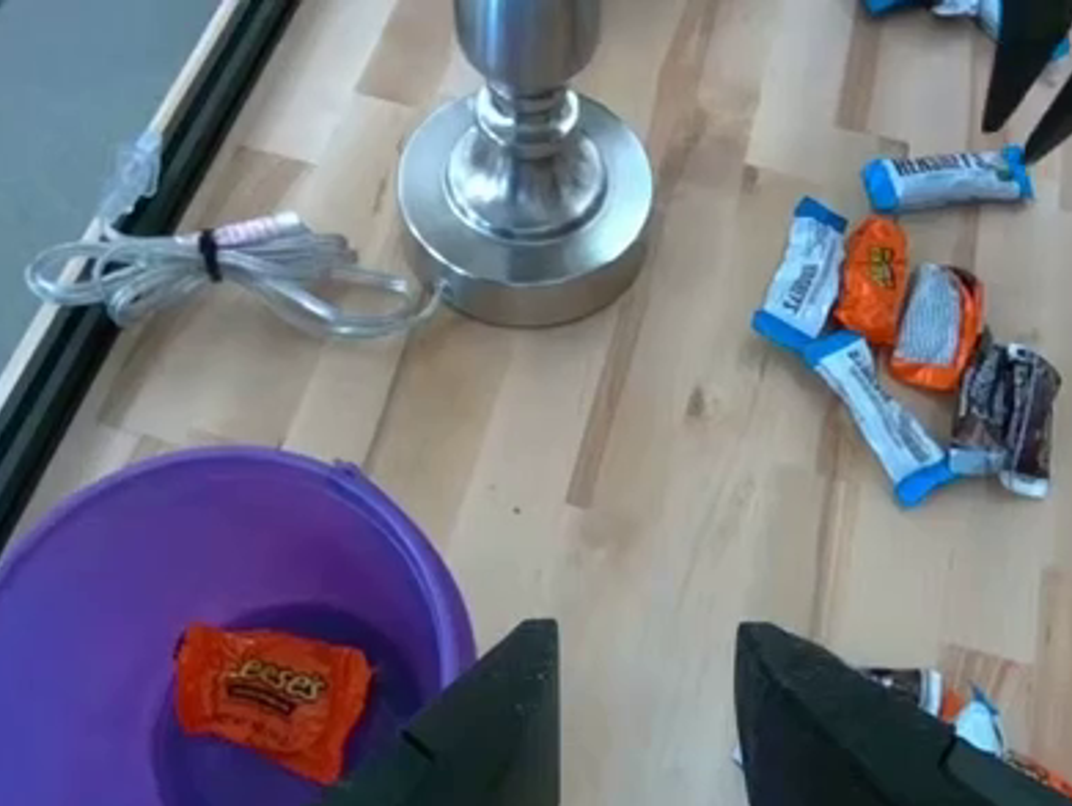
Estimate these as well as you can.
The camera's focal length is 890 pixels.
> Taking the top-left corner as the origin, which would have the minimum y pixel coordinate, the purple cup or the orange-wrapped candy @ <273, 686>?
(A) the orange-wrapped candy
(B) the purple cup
B
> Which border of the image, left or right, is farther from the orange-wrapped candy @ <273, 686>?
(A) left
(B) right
B
